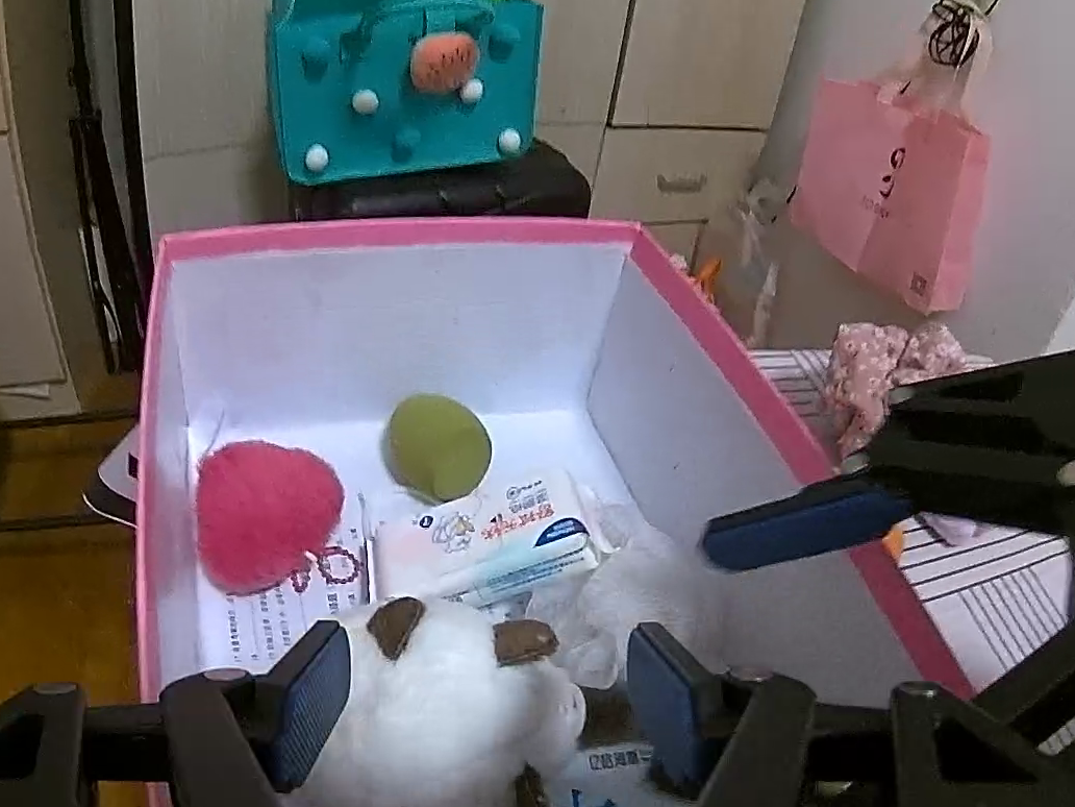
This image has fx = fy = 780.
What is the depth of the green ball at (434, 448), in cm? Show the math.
Real size ≈ 4.4 cm
Edges: (407, 490), (464, 405)
Size in pixels = √((464 − 407)² + (490 − 405)²) = 102 px
Distance = focal length × real size / size in pixels = 780 × 4.4 / 102 = 33.6 cm
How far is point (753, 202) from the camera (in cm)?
125.7
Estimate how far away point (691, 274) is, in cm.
138.2
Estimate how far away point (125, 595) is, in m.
1.007
